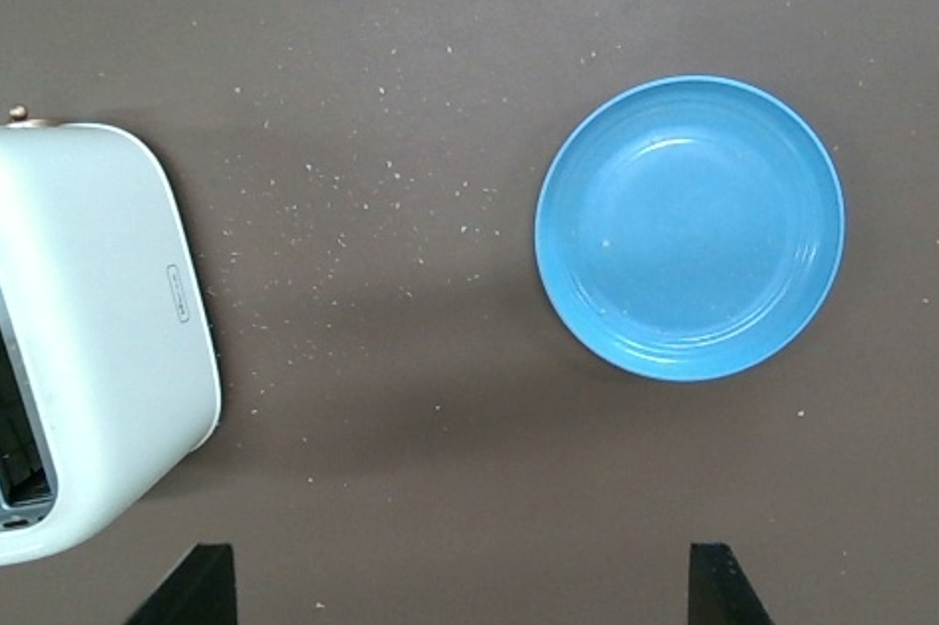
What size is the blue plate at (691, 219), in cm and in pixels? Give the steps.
Physical size ≈ 19.7 cm
Edges: (536, 227), (842, 227)
Size in pixels = 842 - 536 = 306 px
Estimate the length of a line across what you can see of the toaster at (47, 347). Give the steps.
Physical size ≈ 22.0 cm
Edges: (14, 123), (76, 543)
Size in pixels = √((76 - 14)² + (543 - 123)²) = 425 px
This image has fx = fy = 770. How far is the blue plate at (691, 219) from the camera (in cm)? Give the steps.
Depth = focal length · physical size / size in pixels = 770 · 19.7 / 306 = 49.6 cm
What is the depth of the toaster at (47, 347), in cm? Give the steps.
Depth = focal length · physical size / size in pixels = 770 · 22.0 / 425 = 39.9 cm
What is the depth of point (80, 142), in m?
0.438
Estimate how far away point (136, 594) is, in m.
0.574
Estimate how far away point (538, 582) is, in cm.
56.8
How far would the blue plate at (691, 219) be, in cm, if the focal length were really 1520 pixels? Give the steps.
Depth = focal length · physical size / size in pixels = 1520 · 19.7 / 306 = 97.9 cm
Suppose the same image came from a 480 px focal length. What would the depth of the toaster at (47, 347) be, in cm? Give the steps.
Depth = focal length · physical size / size in pixels = 480 · 22.0 / 425 = 24.8 cm
